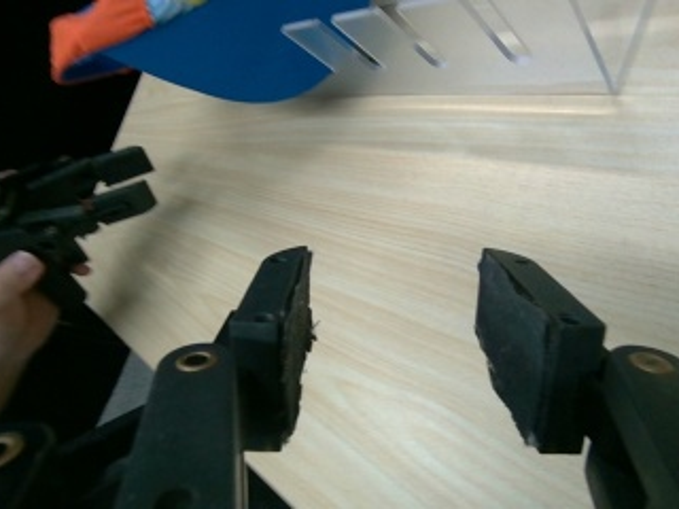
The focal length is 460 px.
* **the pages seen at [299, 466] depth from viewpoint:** not in view
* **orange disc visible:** no
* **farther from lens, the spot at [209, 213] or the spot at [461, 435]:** the spot at [209, 213]
